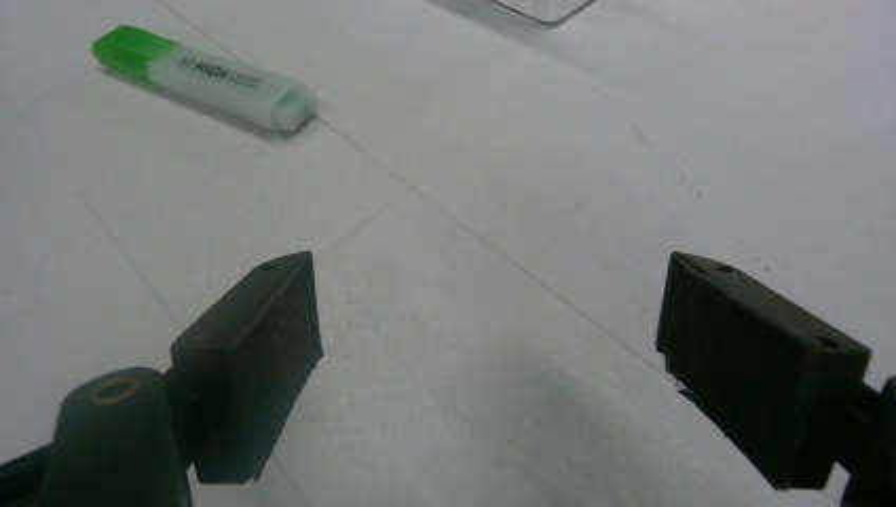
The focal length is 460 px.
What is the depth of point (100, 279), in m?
0.157
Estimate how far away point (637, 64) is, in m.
0.214
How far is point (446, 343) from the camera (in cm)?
14.1
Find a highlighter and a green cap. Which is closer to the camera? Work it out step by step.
Highlighter: at (263, 98), depth ~ 18.6 cm
Green cap: at (129, 47), depth ~ 21.0 cm
Compare the depths: 18.6 < 21.0
Closer: highlighter
